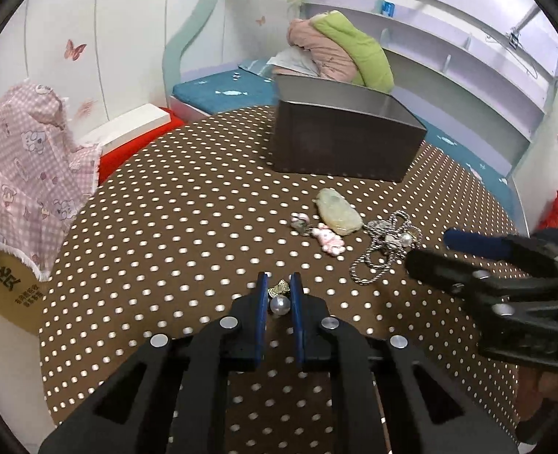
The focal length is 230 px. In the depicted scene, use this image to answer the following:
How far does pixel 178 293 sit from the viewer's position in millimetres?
124

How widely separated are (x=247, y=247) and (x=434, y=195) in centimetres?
21.5

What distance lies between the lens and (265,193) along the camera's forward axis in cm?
18.3

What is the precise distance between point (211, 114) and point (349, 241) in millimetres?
958

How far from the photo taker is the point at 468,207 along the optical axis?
0.212 m

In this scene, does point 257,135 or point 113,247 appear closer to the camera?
point 113,247

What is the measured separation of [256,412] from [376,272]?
4.69 inches

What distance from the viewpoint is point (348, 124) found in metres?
0.164

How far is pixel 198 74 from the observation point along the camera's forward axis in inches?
43.99

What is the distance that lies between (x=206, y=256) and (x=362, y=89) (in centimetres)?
24.3

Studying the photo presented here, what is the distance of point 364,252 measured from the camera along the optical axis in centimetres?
15.7

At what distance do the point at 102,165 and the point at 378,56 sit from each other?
1539mm

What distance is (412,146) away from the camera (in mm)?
180

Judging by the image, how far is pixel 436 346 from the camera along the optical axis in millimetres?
112

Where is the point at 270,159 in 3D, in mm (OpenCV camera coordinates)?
(-8, -66, 213)

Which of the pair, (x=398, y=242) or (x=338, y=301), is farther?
(x=398, y=242)

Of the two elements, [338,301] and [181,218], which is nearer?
[338,301]

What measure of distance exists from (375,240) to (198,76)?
1.487 metres

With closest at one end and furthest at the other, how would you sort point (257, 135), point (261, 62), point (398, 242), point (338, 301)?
1. point (338, 301)
2. point (398, 242)
3. point (257, 135)
4. point (261, 62)

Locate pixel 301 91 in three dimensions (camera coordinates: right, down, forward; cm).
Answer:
(2.5, -15.1, 22.0)

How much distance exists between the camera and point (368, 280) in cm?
14.3

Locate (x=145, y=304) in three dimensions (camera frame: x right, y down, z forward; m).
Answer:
(-0.082, 0.048, 0.115)

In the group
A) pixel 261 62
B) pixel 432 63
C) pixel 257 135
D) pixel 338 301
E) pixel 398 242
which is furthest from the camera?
pixel 261 62
